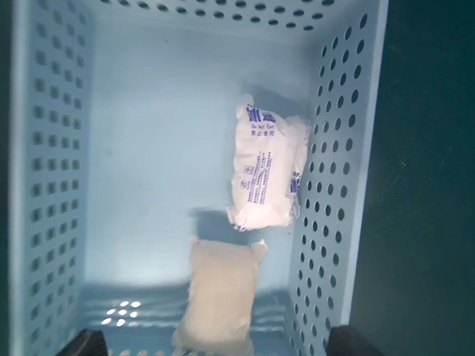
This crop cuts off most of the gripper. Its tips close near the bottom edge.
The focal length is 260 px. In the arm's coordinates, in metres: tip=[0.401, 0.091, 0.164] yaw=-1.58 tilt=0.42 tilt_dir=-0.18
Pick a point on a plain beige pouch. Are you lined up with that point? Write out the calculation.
Plain beige pouch: pixel (218, 301)
Where the gripper would land: (201, 256)
Gap right in the image ≈ 0.013 m
Gap up in the image ≈ -0.035 m
Image right, in the arm's axes = (cos(yaw), sin(yaw)) = (cos(-1.58), sin(-1.58)) = (-0.009, -1.000)
Image up, in the arm's axes = (-sin(yaw), cos(yaw)) = (1.000, -0.009)
Move = gap right · image right + gap up · image up = 0.013 · (-0.009, -1.000) + (-0.035) · (1.000, -0.009) = (-0.035, -0.013) m
New position = tip + move = (0.401, 0.091) + (-0.035, -0.013) = (0.366, 0.078) m
Distance to move = √((-0.035)² + (-0.013)²) = 0.037 m
Lined up (within 0.02 m)? 0.037 ≥ 0.02, so no
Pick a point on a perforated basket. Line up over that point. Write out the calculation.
Perforated basket: pixel (50, 181)
Where the gripper would land: (201, 256)
Gap right in the image ≈ -0.110 m
Gap up in the image ≈ 0.057 m
Image right, in the arm's axes = (cos(yaw), sin(yaw)) = (cos(-1.58), sin(-1.58)) = (-0.009, -1.000)
Image up, in the arm's axes = (-sin(yaw), cos(yaw)) = (1.000, -0.009)
Move = gap right · image right + gap up · image up = -0.110 · (-0.009, -1.000) + 0.057 · (1.000, -0.009) = (0.058, 0.109) m
New position = tip + move = (0.401, 0.091) + (0.058, 0.109) = (0.459, 0.200) m
Distance to move = √(0.058² + 0.109²) = 0.123 m
Lined up before moving (within 0.02 m)? 0.123 ≥ 0.02, so no
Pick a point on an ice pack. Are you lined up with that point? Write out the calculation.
Ice pack: pixel (266, 169)
Where the gripper would land: (201, 256)
Gap right in the image ≈ 0.050 m
Gap up in the image ≈ 0.068 m
Image right, in the arm's axes = (cos(yaw), sin(yaw)) = (cos(-1.58), sin(-1.58)) = (-0.009, -1.000)
Image up, in the arm's axes = (-sin(yaw), cos(yaw)) = (1.000, -0.009)
Move = gap right · image right + gap up · image up = 0.050 · (-0.009, -1.000) + 0.068 · (1.000, -0.009) = (0.068, -0.051) m
New position = tip + move = (0.401, 0.091) + (0.068, -0.051) = (0.469, 0.040) m
Distance to move = √(0.068² + (-0.051)²) = 0.085 m
Lined up (within 0.02 m)? 0.085 ≥ 0.02, so no
